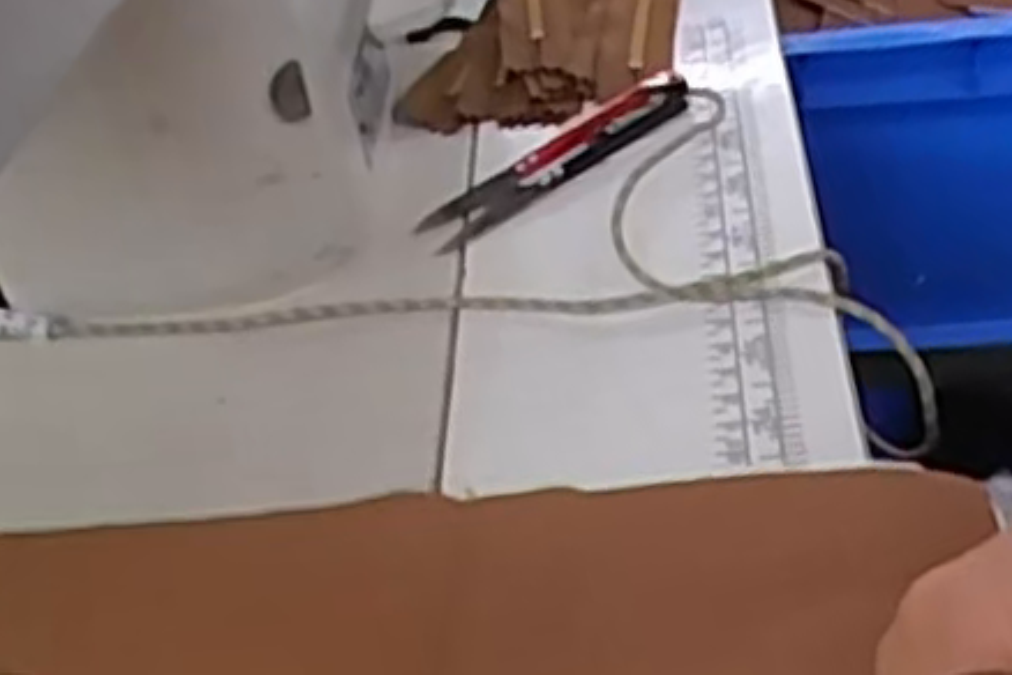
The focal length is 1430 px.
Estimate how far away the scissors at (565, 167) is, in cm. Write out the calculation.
Edges: (420, 233), (678, 76)
True size across the line of sight ≈ 10.2 cm
Apparent size = √((678 - 420)² + (233 - 76)²) = 302 px
Distance from the camera = focal length · true size / apparent size = 1430 · 10.2 / 302 = 48.3 cm
